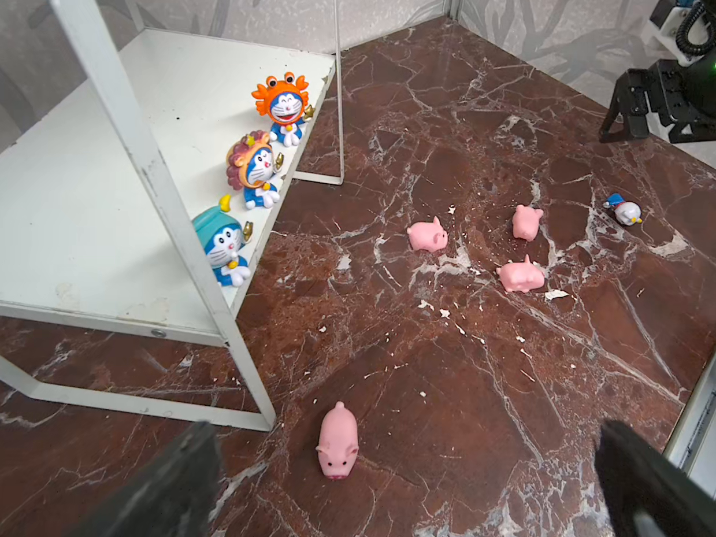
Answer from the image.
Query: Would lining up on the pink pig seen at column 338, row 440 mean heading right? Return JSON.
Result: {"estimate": false}
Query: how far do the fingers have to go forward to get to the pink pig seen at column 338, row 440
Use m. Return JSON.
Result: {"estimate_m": 0.142}
